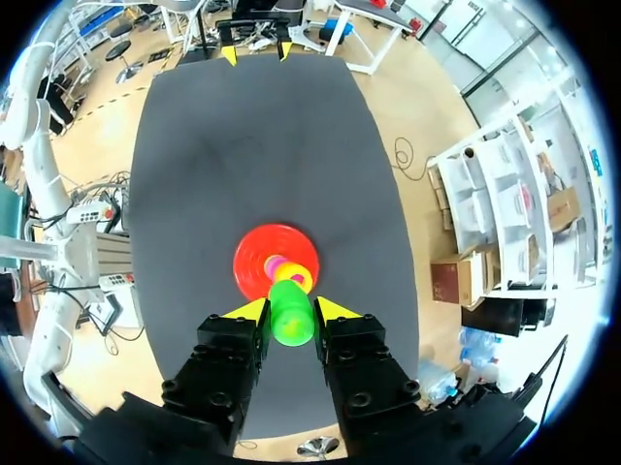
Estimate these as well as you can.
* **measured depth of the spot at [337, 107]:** 50 cm.
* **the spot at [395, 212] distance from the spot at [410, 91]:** 202 cm.
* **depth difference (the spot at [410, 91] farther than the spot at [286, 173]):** 114 cm.
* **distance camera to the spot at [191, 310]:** 37 cm.
